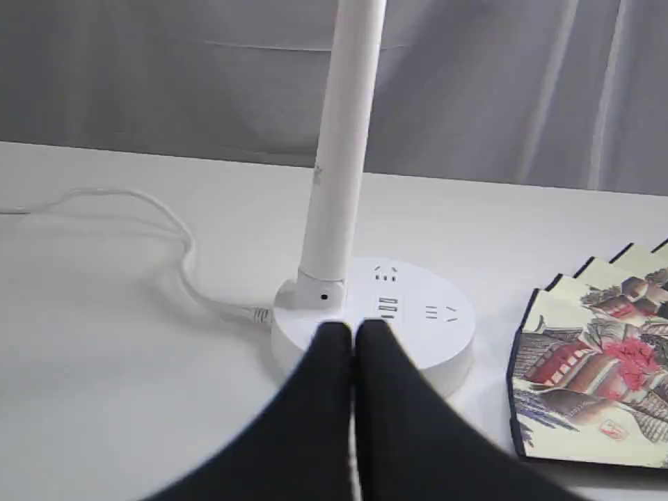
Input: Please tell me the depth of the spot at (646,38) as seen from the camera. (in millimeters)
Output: 1177mm.
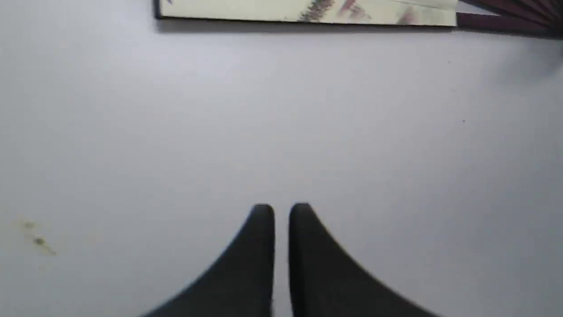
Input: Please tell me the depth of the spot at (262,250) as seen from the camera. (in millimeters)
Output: 89mm.
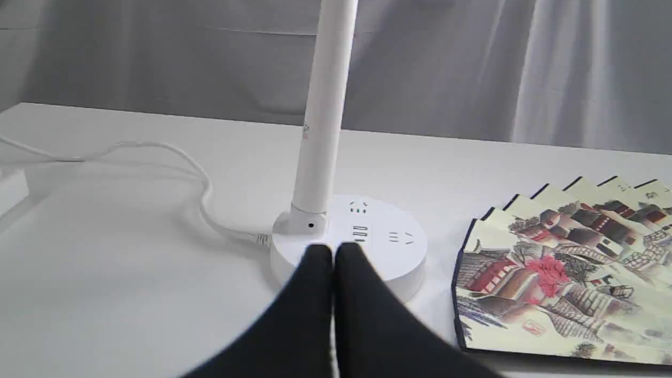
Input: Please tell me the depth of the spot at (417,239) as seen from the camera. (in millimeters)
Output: 456mm.
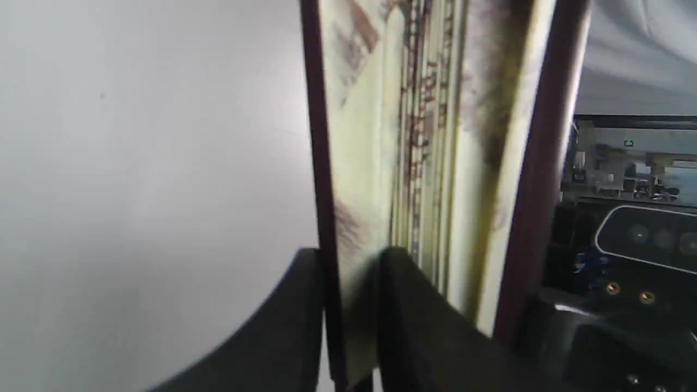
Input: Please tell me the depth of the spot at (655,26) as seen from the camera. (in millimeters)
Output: 1885mm.
